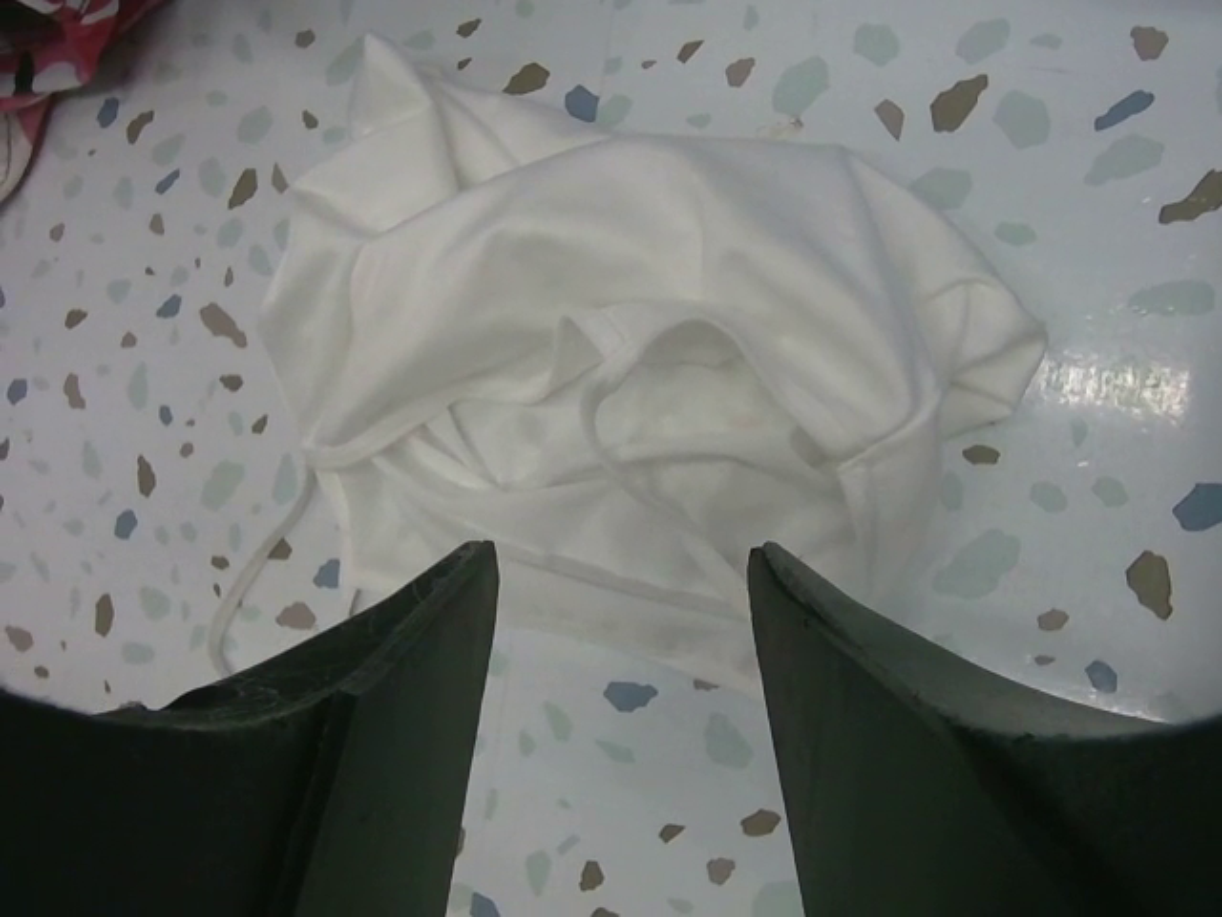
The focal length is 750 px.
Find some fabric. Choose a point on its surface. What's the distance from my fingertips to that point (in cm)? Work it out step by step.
Where the fingertips would meet: pixel (619, 560), depth ≈ 14.9 cm
Fabric: pixel (631, 362), depth ≈ 22.0 cm
Forward = object depth − fingertip depth = 22.0 − 14.9 = 7.1 cm
Right of the fingertips ≈ 0.3 cm
Down from the fingertips ≈ -4.9 cm
Straight-line distance = √(forward² + right² + down²) = √(7.1² + 0.3² + (-4.9)²) = 8.6 cm
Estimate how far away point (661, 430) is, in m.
0.25
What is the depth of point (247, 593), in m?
0.33
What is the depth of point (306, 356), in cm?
28.1
